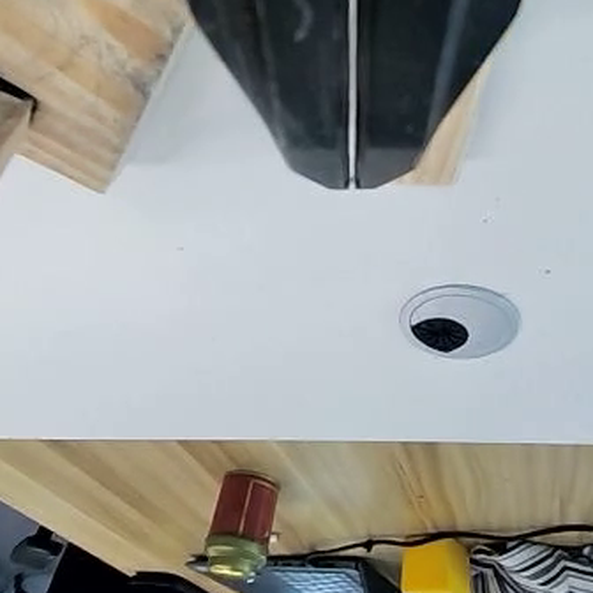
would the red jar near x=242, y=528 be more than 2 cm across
Yes
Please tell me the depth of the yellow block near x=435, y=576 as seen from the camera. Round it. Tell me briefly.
I'd say 49 cm.
